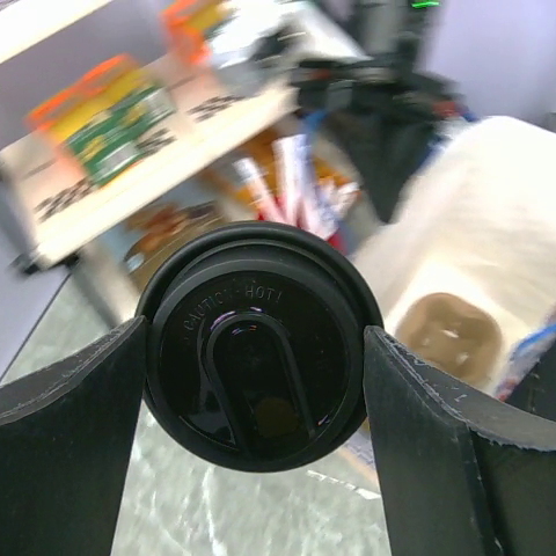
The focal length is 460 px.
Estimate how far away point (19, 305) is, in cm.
74.8
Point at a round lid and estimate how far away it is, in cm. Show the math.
Position in the image: (258, 345)
Opposite edges: (255, 222), (268, 472)
Size in the image = sqrt((268 - 255)^2 + (472 - 222)^2) = 250 px
True size ≈ 8.4 cm
Distance = focal length * true size / size in the image = 460 * 8.4 / 250 = 15.5 cm
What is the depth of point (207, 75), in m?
0.64
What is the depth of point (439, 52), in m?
0.73
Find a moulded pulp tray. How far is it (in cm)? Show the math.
Position in the image: (446, 336)
Opposite edges: (408, 310), (498, 359)
Size in the image = sqrt((498 - 408)^2 + (359 - 310)^2) = 102 px
True size ≈ 12.1 cm
Distance = focal length * true size / size in the image = 460 * 12.1 / 102 = 54.6 cm
